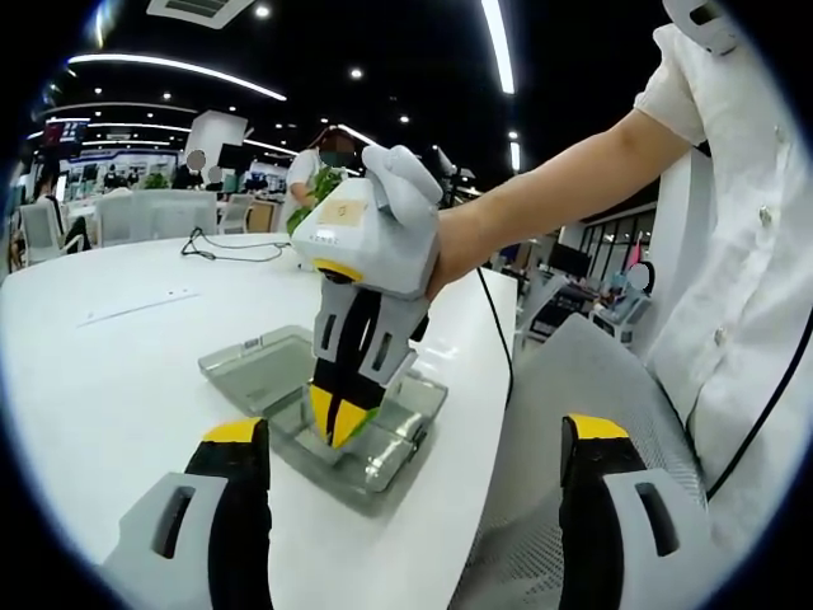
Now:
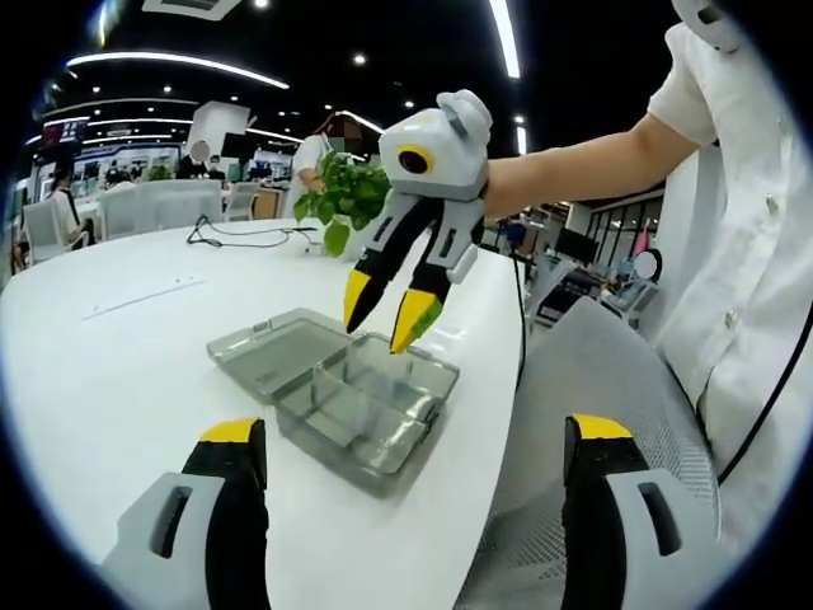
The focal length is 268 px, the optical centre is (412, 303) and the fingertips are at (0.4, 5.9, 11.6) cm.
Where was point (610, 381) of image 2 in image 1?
[600, 398]
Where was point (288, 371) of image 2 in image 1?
[279, 389]
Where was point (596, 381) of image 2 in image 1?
[586, 398]
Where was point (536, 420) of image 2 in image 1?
[527, 436]
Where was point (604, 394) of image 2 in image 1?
[595, 407]
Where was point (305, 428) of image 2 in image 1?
[294, 445]
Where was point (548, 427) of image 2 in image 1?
[539, 442]
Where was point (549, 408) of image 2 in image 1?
[540, 424]
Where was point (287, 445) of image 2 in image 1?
[277, 461]
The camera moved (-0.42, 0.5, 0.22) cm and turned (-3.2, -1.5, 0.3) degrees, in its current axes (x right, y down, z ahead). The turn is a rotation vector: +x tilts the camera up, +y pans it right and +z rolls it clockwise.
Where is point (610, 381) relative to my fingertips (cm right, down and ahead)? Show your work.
Same point in image 1: (600, 398)
Lens distortion: too large to triangulate
Depth: about 22.2 cm
Right of the camera: about 21.4 cm
Down from the camera: about 8.4 cm
From the fingertips = (right, down, depth) - fingertips = (21.4, 8.4, 22.2) - (0.4, 5.9, 11.6) = (21.0, 2.5, 10.6) cm
If I closed now, would that point be between the fingertips? no
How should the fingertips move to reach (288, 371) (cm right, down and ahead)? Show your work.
Same point in image 1: (279, 389)
Lens distortion: too large to triangulate
Depth: about 23.9 cm
Right of the camera: about -12.2 cm
Down from the camera: about 6.7 cm
From the fingertips = (right, down, depth) - fingertips = (-12.2, 6.7, 23.9) - (0.4, 5.9, 11.6) = (-12.6, 0.8, 12.3) cm
If I closed now, would that point be between the fingertips? no
